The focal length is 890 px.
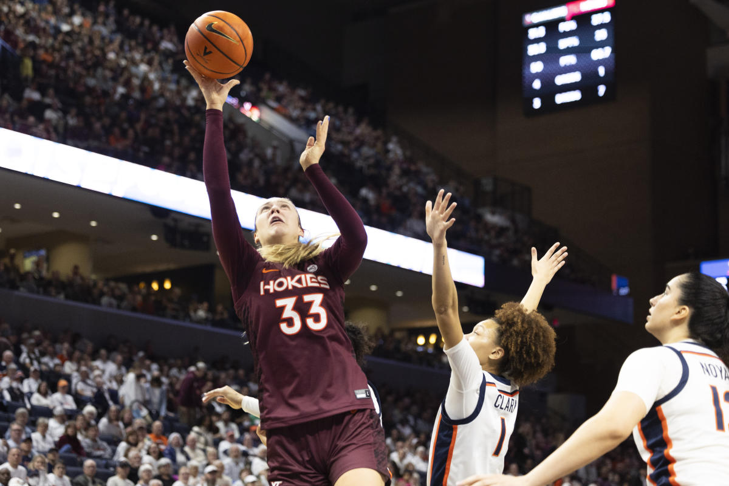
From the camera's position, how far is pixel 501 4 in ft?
93.2

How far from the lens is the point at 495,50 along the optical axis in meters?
28.6

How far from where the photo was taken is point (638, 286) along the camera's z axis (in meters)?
25.4

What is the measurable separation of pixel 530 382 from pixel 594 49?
1798cm

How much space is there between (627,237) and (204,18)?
23192mm

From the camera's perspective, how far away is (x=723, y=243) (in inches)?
1029

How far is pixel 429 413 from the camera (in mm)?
19766

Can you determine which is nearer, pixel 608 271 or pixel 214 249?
pixel 214 249

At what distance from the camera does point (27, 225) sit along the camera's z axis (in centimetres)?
1938

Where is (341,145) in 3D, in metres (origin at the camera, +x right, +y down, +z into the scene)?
(-0.59, -2.52, 23.09)

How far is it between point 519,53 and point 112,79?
47.5ft

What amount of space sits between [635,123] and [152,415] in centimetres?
1743

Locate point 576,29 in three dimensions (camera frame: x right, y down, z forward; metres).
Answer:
(4.98, -5.01, 20.98)

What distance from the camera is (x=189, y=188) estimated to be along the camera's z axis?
634 inches

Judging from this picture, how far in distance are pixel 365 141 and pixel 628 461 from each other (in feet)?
35.0

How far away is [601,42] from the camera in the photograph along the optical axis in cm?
2058

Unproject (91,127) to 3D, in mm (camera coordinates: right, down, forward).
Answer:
(-4795, -2032, 15703)

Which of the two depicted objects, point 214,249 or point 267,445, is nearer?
point 267,445

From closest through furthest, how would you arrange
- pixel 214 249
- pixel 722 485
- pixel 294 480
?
1. pixel 722 485
2. pixel 294 480
3. pixel 214 249

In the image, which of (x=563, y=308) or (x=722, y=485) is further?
(x=563, y=308)

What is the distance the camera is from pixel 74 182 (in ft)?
47.7

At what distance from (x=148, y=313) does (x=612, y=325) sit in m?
14.3

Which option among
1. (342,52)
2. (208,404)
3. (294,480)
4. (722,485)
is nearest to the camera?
(722,485)
